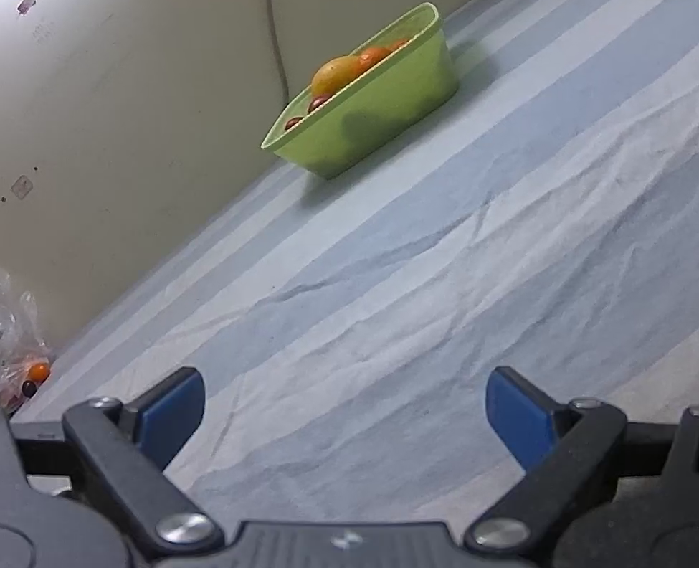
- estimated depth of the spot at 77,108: 24 inches
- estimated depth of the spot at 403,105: 14 inches
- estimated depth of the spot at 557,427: 4 inches
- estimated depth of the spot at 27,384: 26 inches
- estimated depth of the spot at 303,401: 9 inches
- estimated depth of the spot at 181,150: 26 inches
